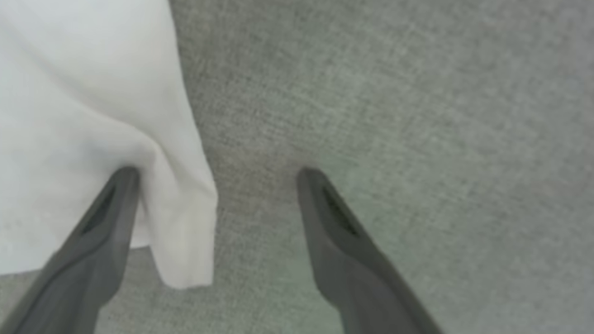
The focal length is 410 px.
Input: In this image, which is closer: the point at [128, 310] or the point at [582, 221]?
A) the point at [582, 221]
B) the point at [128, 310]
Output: B
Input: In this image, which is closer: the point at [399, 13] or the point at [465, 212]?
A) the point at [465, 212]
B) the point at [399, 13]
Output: B
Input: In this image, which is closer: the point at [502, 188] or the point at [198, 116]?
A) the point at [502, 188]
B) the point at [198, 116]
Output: B
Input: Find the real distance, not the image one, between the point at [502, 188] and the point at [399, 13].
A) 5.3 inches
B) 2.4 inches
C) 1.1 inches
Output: B
